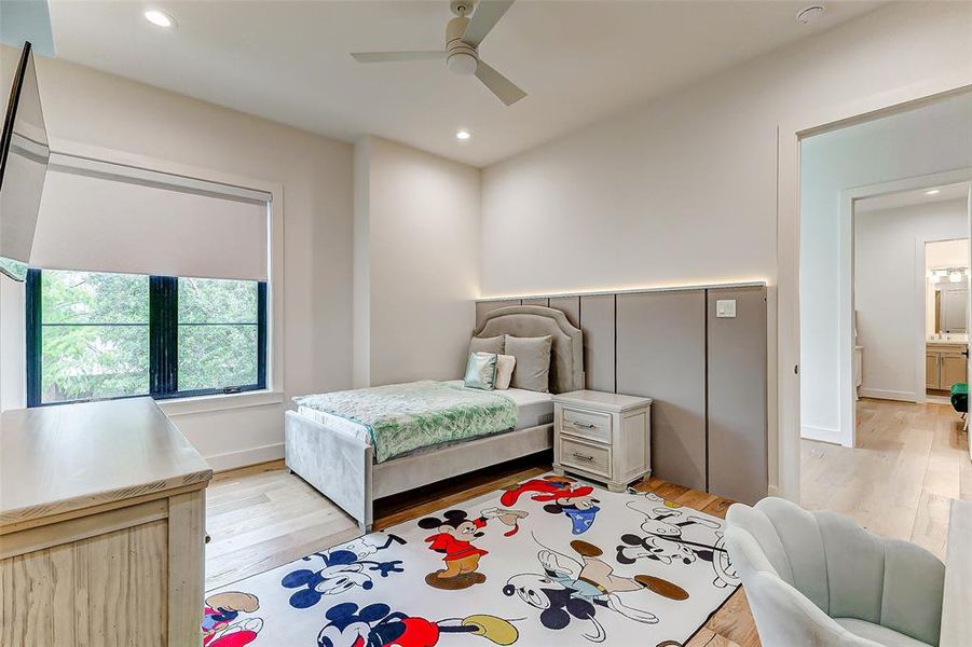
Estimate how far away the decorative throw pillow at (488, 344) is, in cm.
449.6
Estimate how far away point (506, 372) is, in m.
4.055
